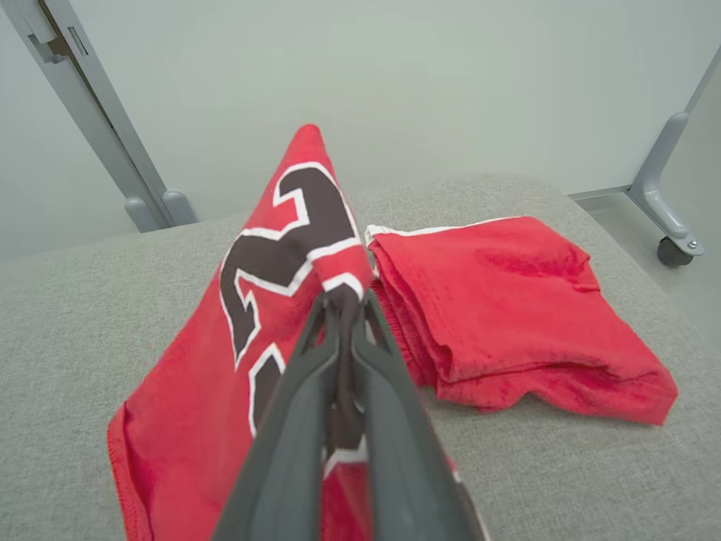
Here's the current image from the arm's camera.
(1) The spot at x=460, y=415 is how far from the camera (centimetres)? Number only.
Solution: 23.4
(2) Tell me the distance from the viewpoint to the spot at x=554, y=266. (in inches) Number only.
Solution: 11.3
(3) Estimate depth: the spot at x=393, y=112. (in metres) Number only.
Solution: 0.607
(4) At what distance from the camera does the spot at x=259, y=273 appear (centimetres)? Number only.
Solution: 11.9
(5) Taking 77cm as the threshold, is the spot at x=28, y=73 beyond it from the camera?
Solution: No
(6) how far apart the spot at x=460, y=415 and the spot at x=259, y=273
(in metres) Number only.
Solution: 0.173
